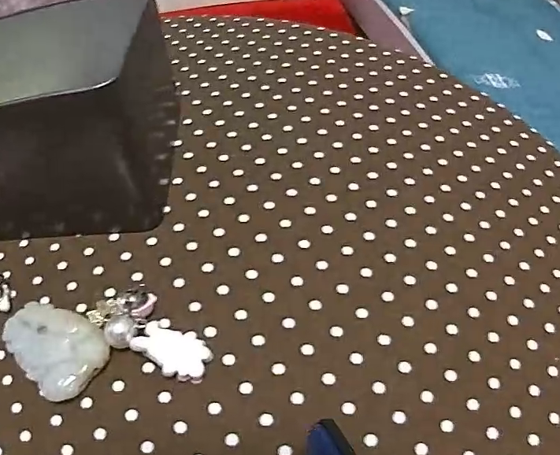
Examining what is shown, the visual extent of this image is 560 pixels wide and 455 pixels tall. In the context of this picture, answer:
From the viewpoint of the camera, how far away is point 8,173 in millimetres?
161

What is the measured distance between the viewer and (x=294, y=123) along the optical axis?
9.27 inches

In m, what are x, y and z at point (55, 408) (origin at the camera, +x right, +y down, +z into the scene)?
(-0.072, 0.059, 0.139)

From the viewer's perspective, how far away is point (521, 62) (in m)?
0.871

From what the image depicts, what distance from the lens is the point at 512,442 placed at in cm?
13.4

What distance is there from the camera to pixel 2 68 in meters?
0.221

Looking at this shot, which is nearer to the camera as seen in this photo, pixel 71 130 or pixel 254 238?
pixel 71 130

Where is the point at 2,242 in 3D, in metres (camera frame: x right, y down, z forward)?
(-0.120, 0.004, 0.189)

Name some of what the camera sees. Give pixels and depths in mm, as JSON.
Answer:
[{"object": "pale jade pendant", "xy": [61, 353], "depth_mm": 144}, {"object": "white charm", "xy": [172, 348], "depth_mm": 148}]

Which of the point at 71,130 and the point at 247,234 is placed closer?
the point at 71,130

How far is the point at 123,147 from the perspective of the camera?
0.522ft

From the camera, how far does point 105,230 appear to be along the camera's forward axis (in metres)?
0.188

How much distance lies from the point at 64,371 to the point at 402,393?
0.360ft

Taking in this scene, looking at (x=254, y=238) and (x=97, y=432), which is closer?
(x=97, y=432)

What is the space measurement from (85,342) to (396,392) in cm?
10.3

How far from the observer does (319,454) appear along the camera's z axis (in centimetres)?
10.5

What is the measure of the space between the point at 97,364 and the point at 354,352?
8.5cm

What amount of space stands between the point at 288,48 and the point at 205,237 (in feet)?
0.511
